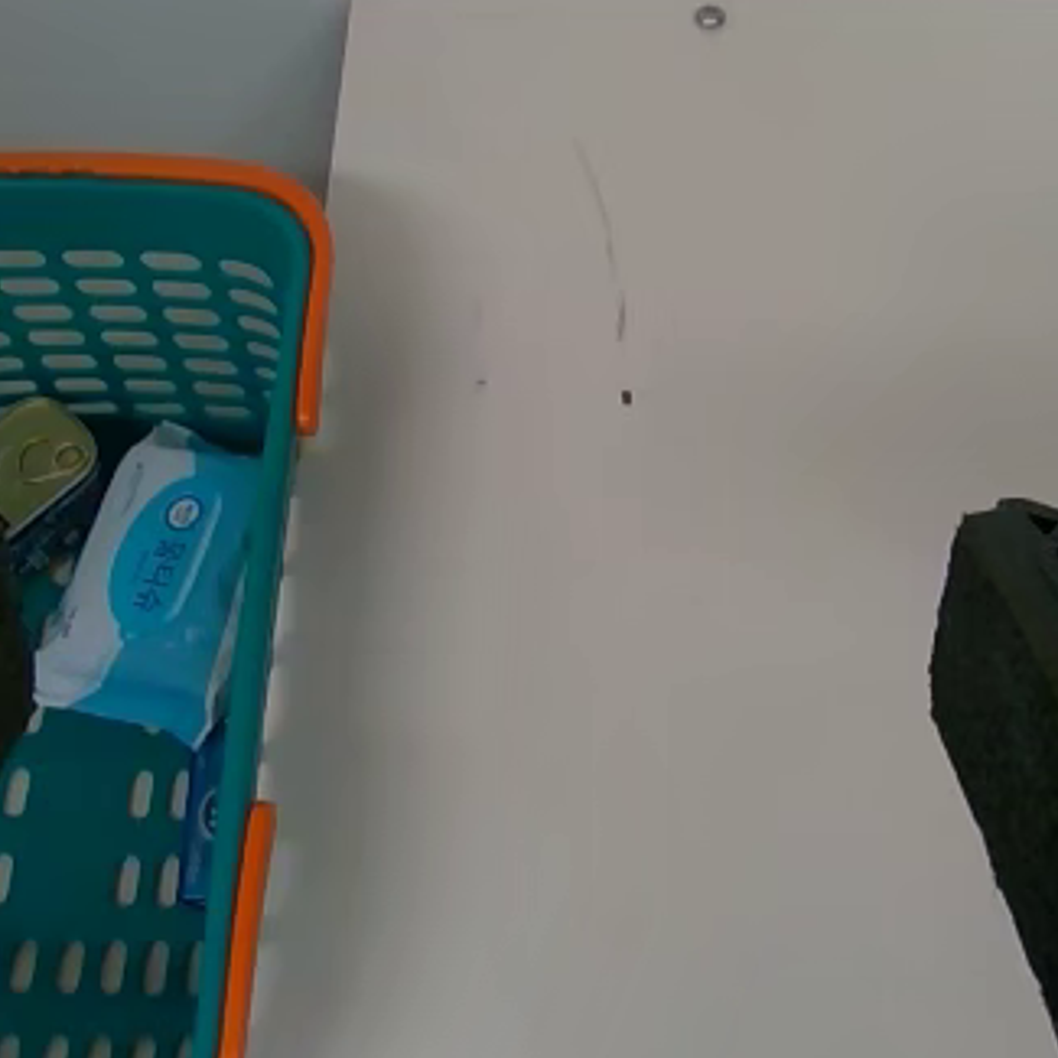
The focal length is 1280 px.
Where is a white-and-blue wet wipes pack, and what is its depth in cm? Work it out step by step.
Location: (138, 639)
Endpoints: (114, 717), (206, 443)
Span in pixels = √((206 − 114)² + (717 − 443)²) = 289 px
Physical span ≈ 13.1 cm
Distance from the camera = focal length × physical span ÷ span in pixels = 1280 × 13.1 ÷ 289 = 58.0 cm
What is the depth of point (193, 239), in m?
0.53
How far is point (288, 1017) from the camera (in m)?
0.40
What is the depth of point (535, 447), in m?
0.50
